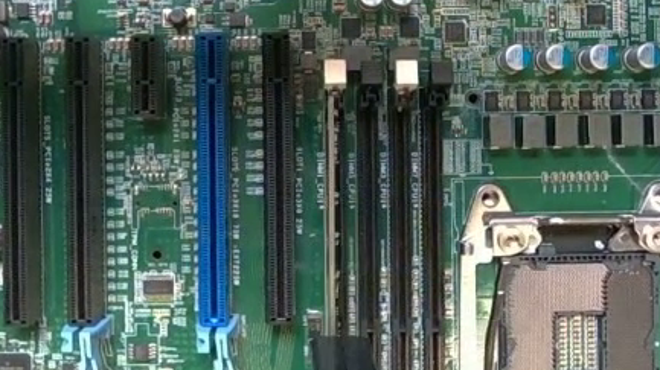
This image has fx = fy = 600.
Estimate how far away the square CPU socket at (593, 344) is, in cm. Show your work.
Actual size ≈ 5.0 cm
Endpoints: (499, 344), (653, 344)
Apparent size = 653 - 499 = 154 px
Depth = focal length × actual size / apparent size = 600 × 5.0 / 154 = 19.5 cm
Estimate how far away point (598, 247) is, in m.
0.192
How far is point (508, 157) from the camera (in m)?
0.194
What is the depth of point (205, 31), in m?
0.195
